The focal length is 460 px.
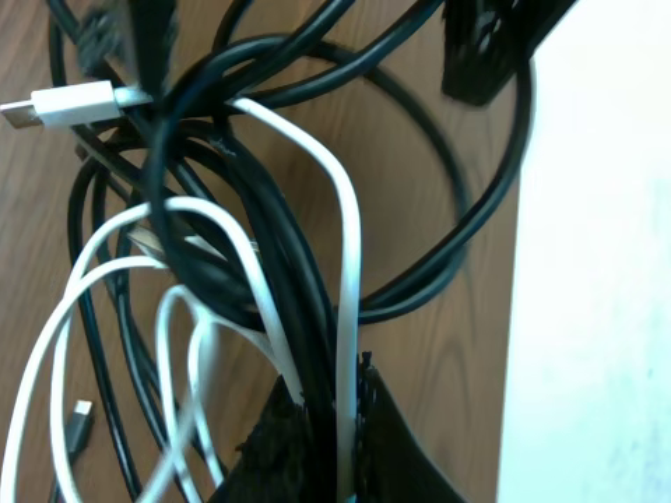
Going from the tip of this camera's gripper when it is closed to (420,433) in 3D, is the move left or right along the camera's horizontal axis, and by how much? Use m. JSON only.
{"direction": "right", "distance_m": 0.084}

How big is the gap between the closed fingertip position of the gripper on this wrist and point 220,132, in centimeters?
6.4

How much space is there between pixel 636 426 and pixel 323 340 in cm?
46.4

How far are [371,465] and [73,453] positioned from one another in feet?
0.85

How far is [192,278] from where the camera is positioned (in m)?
0.10

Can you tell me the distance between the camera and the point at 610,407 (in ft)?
1.46

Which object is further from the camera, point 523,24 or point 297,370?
point 523,24

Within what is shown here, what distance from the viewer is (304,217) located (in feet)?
1.20

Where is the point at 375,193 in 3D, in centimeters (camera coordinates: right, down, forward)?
(3.6, -5.3, 41.5)

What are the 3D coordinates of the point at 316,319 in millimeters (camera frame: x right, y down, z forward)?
(-3, 12, 83)

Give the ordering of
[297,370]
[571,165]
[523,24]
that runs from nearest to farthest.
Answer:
[297,370], [523,24], [571,165]

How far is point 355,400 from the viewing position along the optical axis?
7.6cm

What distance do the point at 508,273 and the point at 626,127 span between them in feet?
0.65

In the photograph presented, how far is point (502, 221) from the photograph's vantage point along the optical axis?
542mm

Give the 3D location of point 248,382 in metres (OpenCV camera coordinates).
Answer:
(-0.063, 0.094, 0.325)

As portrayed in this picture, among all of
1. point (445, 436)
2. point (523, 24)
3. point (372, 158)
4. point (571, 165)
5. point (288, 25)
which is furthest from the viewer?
point (571, 165)

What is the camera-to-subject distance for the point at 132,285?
279mm

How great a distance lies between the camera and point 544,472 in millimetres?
473

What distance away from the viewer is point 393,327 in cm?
41.9

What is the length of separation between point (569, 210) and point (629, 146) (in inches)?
3.38

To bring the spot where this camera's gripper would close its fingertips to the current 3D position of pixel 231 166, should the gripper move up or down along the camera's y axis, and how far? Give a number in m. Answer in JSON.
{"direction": "up", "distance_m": 0.052}

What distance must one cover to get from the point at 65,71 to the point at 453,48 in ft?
0.77

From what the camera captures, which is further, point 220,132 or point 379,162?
point 379,162

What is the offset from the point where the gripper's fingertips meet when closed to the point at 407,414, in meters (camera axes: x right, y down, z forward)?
(0.071, 0.117, 0.329)

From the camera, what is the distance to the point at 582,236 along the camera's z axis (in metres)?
0.50

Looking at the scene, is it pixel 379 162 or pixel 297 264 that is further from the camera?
pixel 379 162

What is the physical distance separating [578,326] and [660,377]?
0.08 meters
